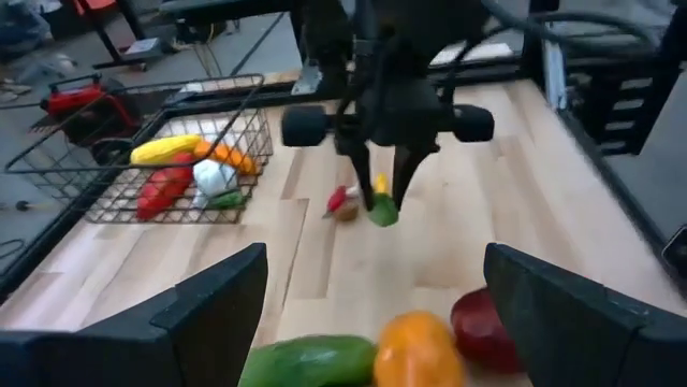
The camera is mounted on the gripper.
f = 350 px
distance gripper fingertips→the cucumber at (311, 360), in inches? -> About 8.0 inches
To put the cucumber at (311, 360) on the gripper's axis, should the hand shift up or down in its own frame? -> Down
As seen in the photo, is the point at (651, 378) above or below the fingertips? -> Below
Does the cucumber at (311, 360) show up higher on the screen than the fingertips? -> No
